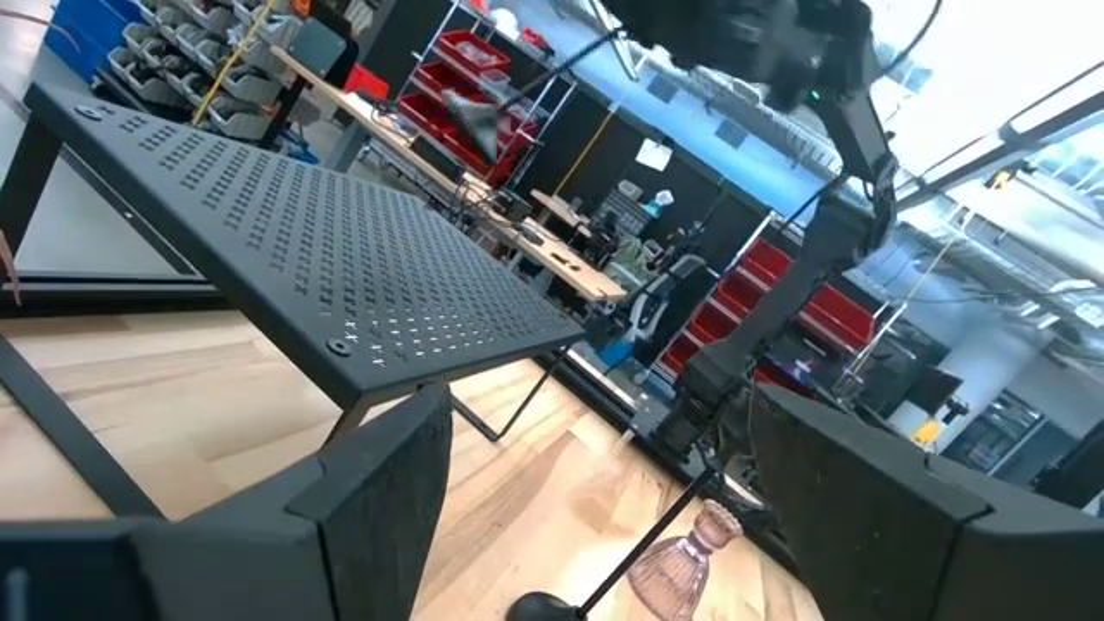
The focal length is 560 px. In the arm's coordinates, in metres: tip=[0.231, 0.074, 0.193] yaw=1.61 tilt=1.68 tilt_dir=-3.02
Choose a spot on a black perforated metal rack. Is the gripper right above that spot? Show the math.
Black perforated metal rack: at (376, 295)
Where the gripper would land: below the picture
Offset right in the picture ≈ -0.076 m
Offset up in the picture ≈ 0.177 m
Picture right, in the arm's axes = (cos(yaw), sin(yaw)) = (cos(1.61), sin(1.61)) = (-0.039, 0.999)
Picture up, in the arm's axes = (-sin(yaw), cos(yaw)) = (-0.999, -0.039)
Move = offset right × picture right + offset up × picture up = -0.076 × (-0.039, 0.999) + 0.177 × (-0.999, -0.039) = (-0.174, -0.083) m
Target = tip + move = (0.231, 0.074) + (-0.174, -0.083) = (0.057, -0.009) m
Distance to move = √((-0.174)² + (-0.083)²) = 0.193 m
Lined up (within 0.02 m)? 0.193 ≥ 0.02, so no
